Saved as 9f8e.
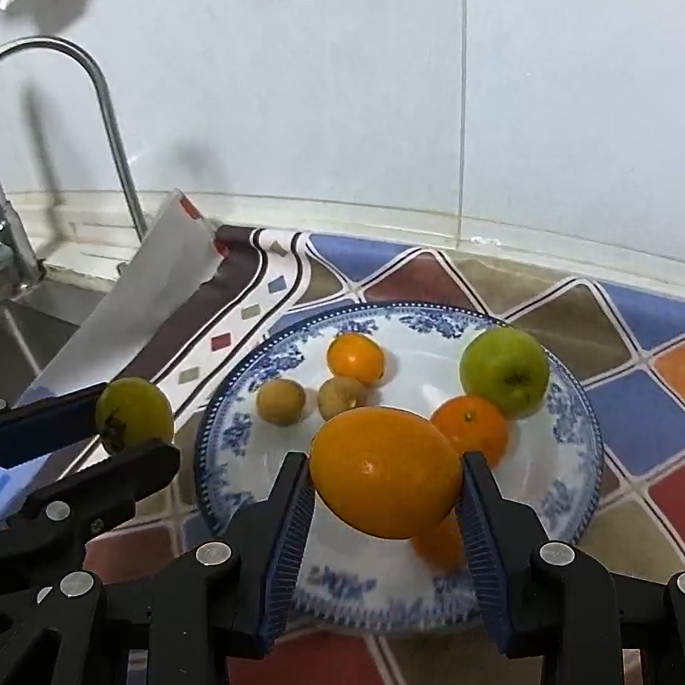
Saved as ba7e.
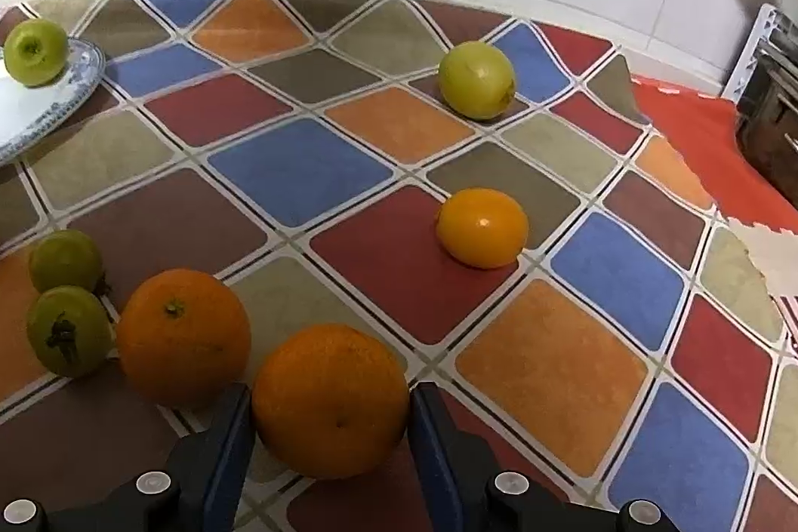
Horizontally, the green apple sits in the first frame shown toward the right.
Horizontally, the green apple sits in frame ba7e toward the left.
